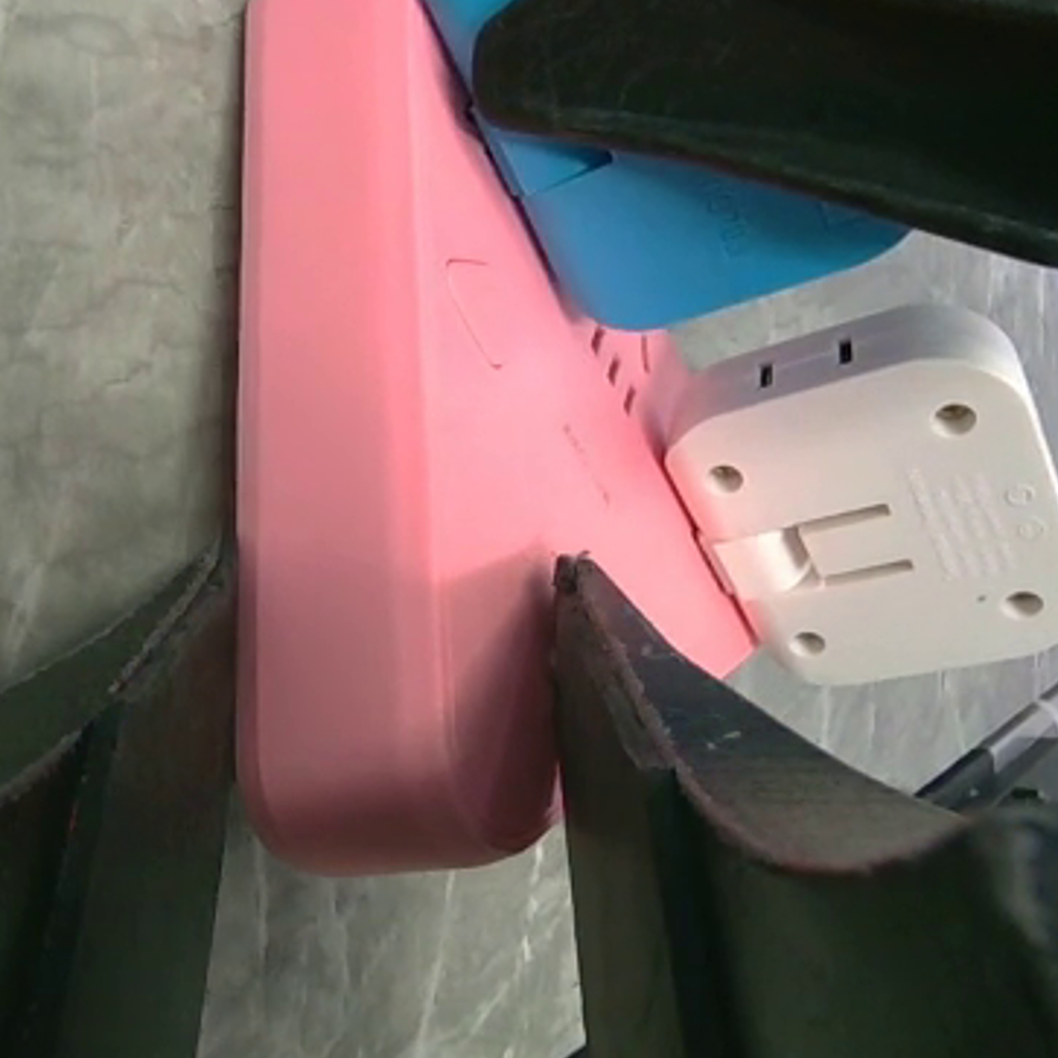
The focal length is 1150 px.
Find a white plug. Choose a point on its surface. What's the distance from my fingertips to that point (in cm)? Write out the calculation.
Where the fingertips would meet: at (405, 577), depth ≈ 14.9 cm
White plug: at (858, 464), depth ≈ 18.3 cm
Ahead = object depth − fingertip depth = 18.3 − 14.9 = 3.4 cm
Right of the fingertips ≈ 7.1 cm
Down from the fingertips ≈ -1.4 cm
Straight-line distance = √(ahead² + right² + down²) = √(3.4² + 7.1² + (-1.4)²) = 8.0 cm
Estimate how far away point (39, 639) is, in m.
0.14
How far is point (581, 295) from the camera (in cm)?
16.9
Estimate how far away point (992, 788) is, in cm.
42.1
